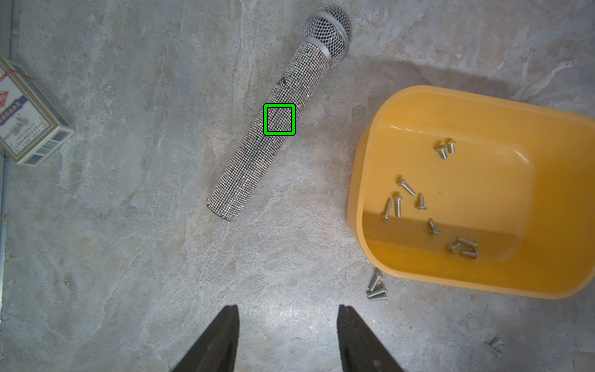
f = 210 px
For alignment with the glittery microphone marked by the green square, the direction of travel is left.
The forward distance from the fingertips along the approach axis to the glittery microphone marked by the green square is 6 inches.
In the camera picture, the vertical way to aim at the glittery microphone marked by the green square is up.
